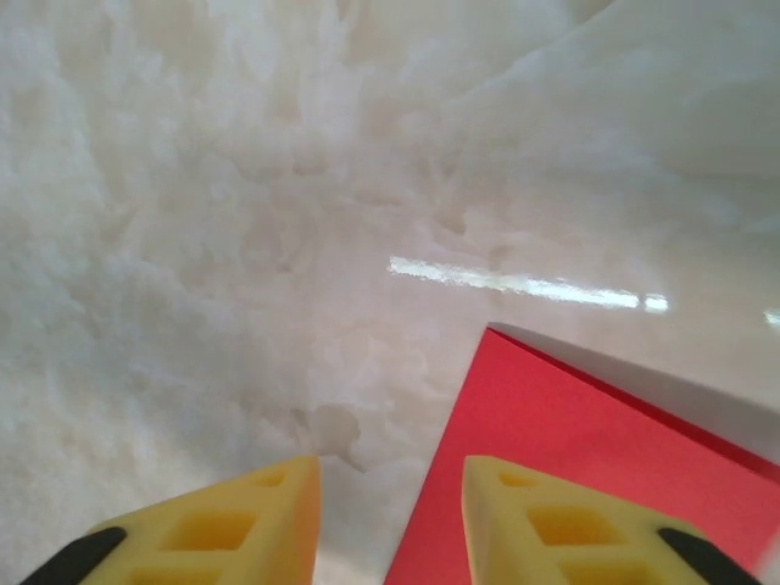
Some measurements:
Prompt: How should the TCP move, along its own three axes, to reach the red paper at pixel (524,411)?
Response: Right: 4.6 centimeters, down: 3.4 centimeters and forward: 6.2 centimeters

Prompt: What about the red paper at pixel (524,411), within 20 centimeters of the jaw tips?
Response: Yep

